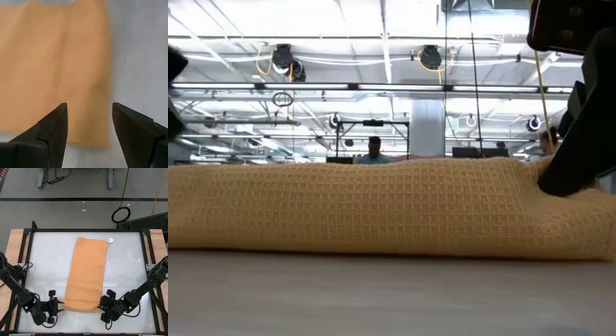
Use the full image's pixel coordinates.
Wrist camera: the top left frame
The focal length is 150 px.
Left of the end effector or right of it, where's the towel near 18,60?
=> left
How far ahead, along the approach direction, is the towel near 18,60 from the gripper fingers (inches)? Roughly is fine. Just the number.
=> 5
